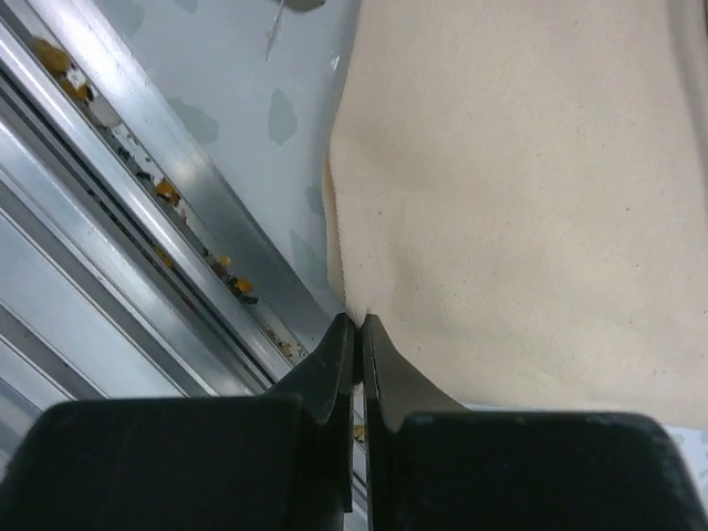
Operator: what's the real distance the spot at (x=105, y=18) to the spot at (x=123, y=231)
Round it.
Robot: 6 centimetres.
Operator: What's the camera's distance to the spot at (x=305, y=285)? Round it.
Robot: 16 centimetres.
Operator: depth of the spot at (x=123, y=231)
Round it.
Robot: 14 centimetres.
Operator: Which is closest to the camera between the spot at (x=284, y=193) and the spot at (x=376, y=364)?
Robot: The spot at (x=376, y=364).
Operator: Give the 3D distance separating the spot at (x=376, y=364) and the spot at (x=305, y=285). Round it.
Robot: 7 centimetres.
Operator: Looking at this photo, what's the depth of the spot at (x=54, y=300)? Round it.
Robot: 14 centimetres.
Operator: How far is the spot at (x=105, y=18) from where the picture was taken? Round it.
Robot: 12 centimetres.
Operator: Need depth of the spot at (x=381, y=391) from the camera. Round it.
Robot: 8 centimetres.
